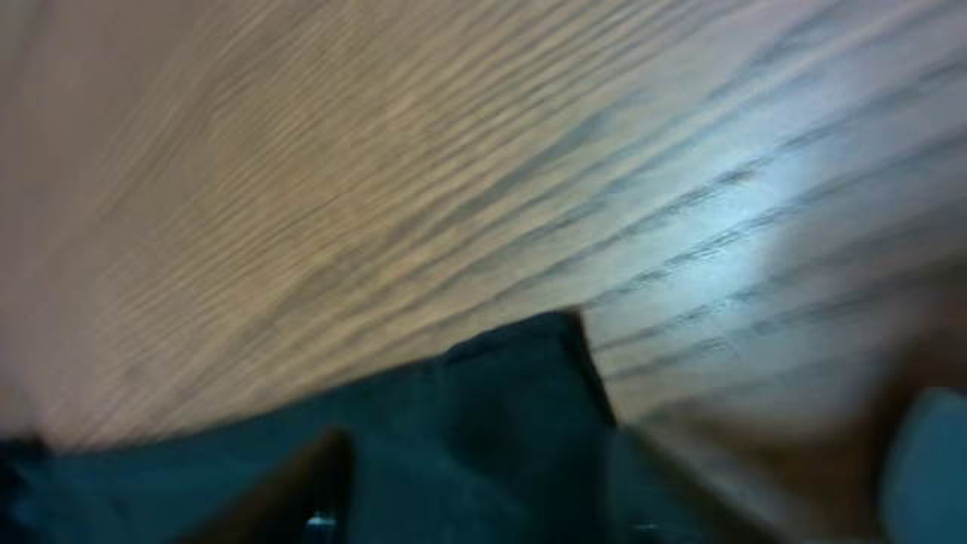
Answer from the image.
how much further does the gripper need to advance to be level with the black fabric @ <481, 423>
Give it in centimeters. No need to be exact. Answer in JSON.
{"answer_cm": 3}

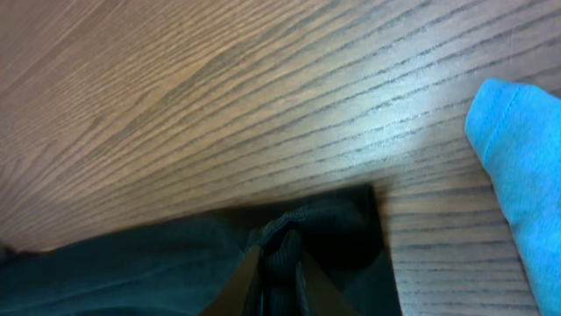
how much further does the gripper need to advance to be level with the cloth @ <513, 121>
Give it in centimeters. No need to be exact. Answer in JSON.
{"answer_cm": 4}

